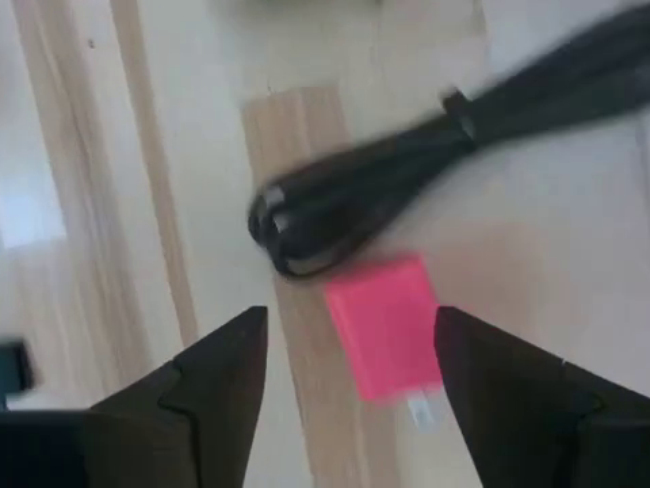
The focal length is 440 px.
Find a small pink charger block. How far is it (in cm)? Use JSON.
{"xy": [381, 298], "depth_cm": 13.0}
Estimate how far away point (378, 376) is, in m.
0.132
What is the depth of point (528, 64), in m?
0.131
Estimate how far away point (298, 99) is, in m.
0.157
